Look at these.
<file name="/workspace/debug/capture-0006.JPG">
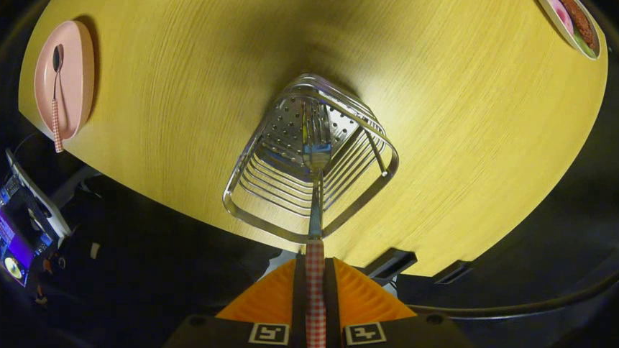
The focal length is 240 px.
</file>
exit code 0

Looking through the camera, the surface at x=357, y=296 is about 9.6 cm away.
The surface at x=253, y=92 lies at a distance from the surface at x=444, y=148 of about 19.4 cm.
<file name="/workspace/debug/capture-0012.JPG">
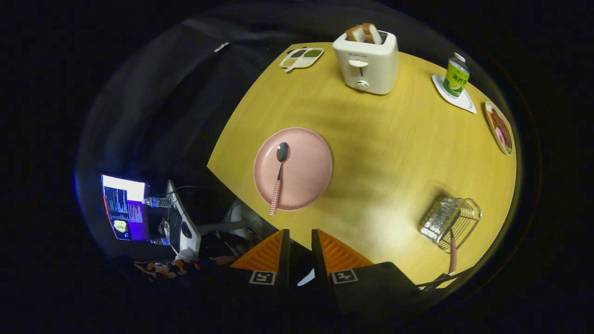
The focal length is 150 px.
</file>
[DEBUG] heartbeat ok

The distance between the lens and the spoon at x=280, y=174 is 36.5 cm.
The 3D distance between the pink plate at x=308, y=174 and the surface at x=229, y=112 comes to 76.4 cm.
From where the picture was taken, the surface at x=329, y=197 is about 31.4 cm away.
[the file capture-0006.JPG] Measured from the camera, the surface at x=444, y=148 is 20.9 cm away.
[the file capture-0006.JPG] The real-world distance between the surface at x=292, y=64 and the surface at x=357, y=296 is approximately 19.0 cm.
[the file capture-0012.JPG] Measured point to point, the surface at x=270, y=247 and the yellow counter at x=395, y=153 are 29.1 cm apart.
